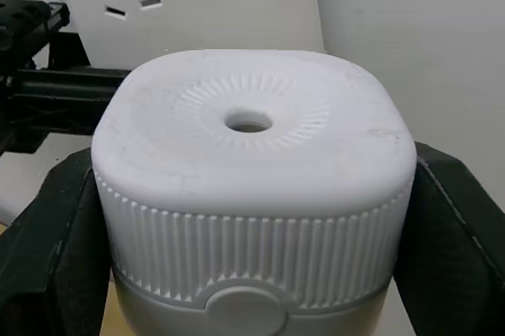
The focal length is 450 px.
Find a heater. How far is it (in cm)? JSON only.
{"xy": [250, 175], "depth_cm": 6.7}
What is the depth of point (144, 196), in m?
0.07
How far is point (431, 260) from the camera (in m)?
0.07
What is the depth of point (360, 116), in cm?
8.3
